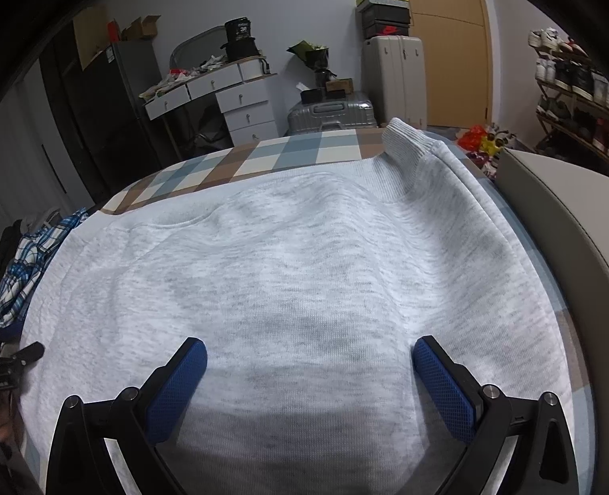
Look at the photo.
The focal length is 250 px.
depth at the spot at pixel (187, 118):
1.83 metres
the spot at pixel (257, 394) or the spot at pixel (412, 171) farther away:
the spot at pixel (412, 171)
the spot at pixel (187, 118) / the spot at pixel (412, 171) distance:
2.28 metres
